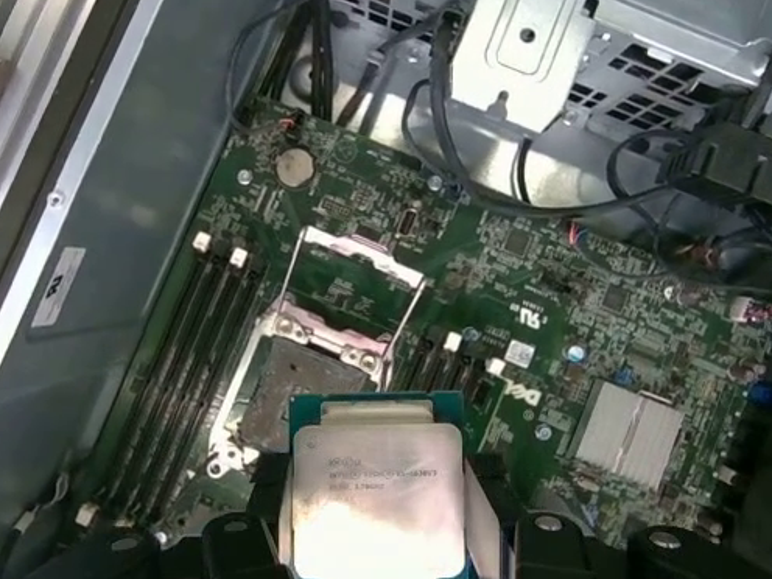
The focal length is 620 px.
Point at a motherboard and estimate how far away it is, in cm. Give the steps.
Pixel: (336, 270)
Opposite edges: (161, 295), (716, 521)
Size in the image = sqrt((716 - 161)**2 + (521 - 295)**2) = 599 px
True size ~ 30.7 cm
Depth = focal length * true size / size in the image = 620 * 30.7 / 599 = 31.8 cm
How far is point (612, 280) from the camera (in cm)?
32.2
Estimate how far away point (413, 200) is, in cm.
32.6
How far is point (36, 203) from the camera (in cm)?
17.9
